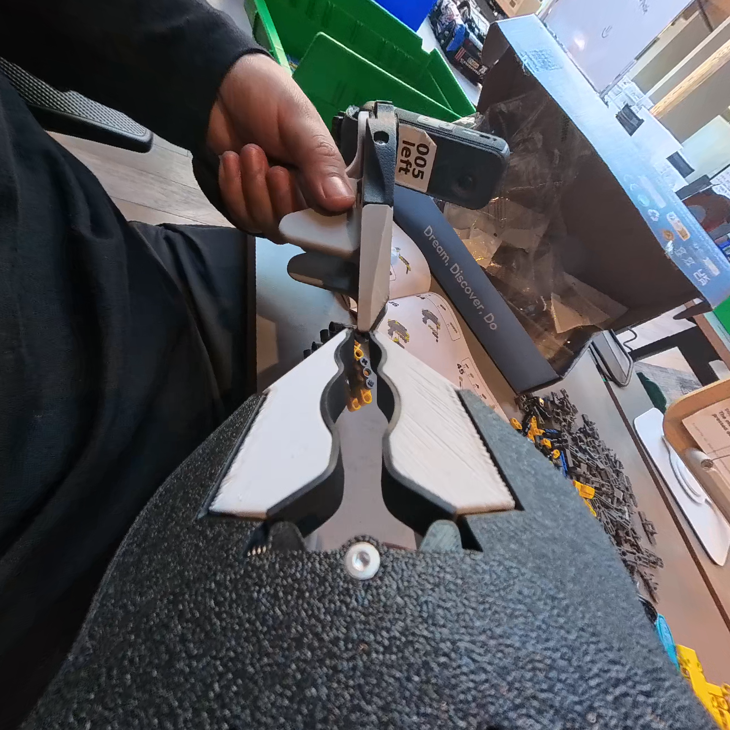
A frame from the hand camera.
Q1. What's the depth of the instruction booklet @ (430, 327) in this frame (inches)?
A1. 12.8 inches

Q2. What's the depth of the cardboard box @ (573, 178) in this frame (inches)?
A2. 13.3 inches

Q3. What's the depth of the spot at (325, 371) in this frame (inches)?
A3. 4.1 inches

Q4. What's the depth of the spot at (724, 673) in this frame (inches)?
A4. 13.6 inches

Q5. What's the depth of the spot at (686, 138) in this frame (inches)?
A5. 159.0 inches

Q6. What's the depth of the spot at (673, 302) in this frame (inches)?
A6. 11.9 inches

